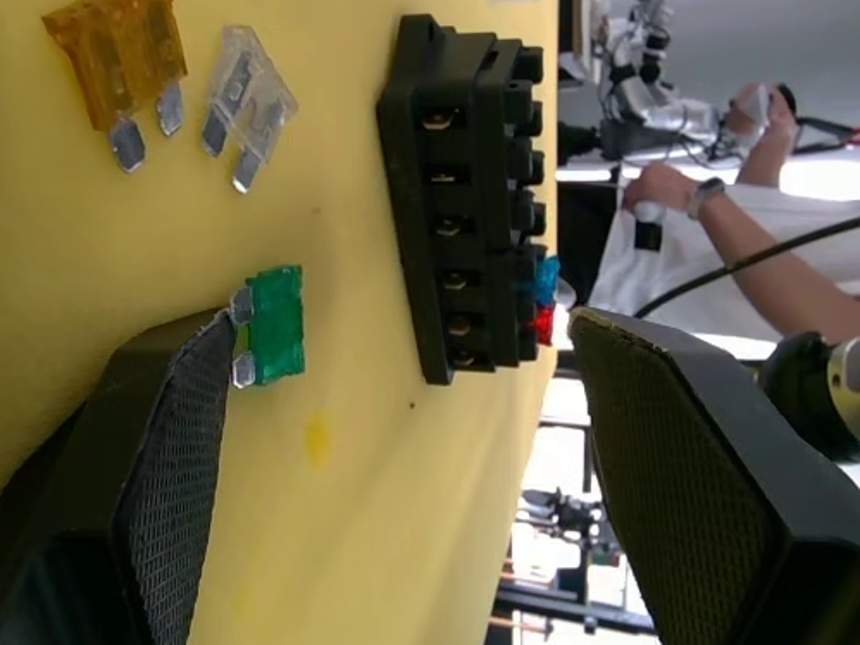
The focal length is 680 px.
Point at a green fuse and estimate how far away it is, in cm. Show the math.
Position in the image: (264, 307)
Edges: (264, 270), (269, 384)
Size in the image = sqrt((269 - 264)^2 + (384 - 270)^2) = 114 px
True size: about 1.8 cm
Depth = focal length * true size / size in the image = 680 * 1.8 / 114 = 10.7 cm
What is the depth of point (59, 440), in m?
0.074
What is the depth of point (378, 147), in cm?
16.2
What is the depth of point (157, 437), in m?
0.062
